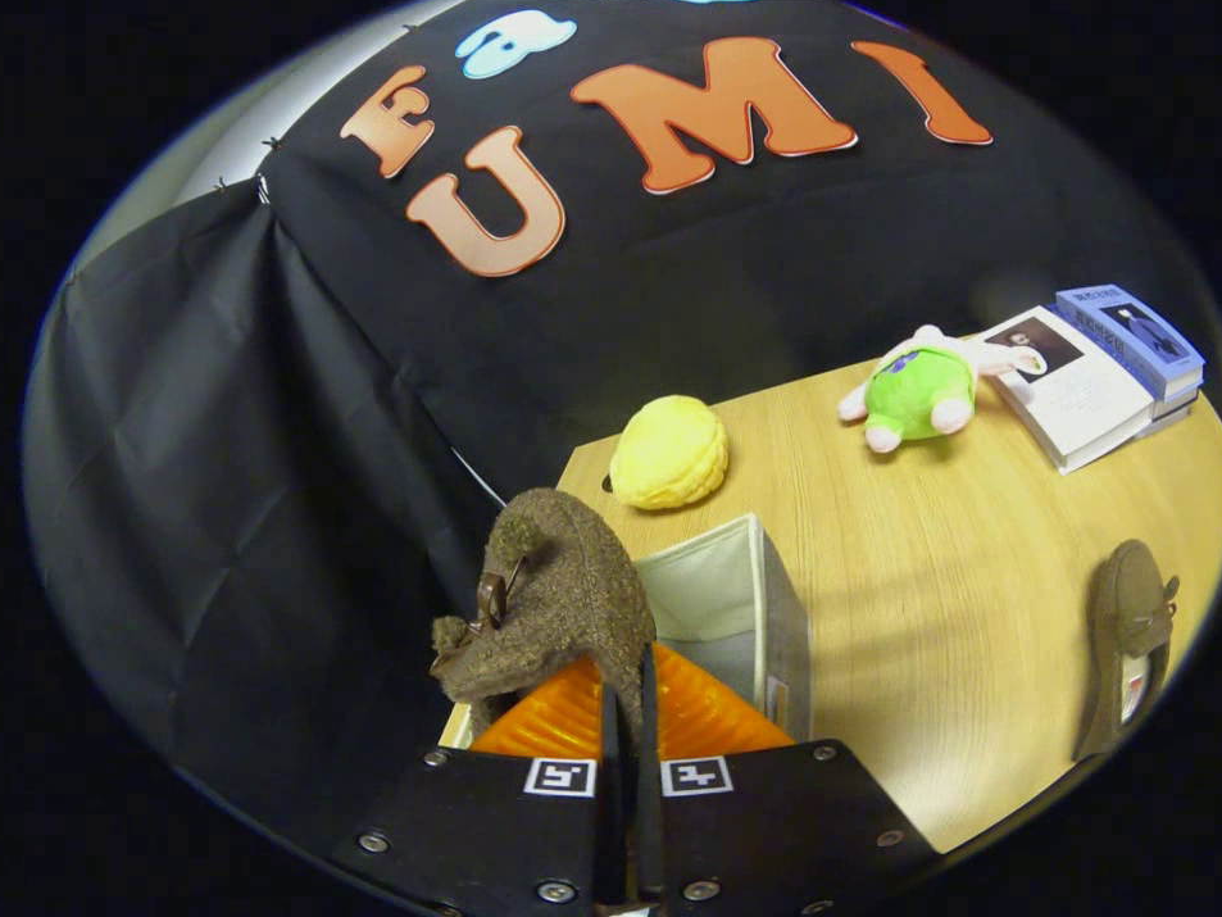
Q: In pixel coordinates where y counts downward from the top row, which of the brown fuzzy shoe or the yellow plush ball has the larger y value?
A: The brown fuzzy shoe
Q: Of the brown fuzzy shoe and the yellow plush ball, is the brown fuzzy shoe the one that isn't nearer the camera?
A: No
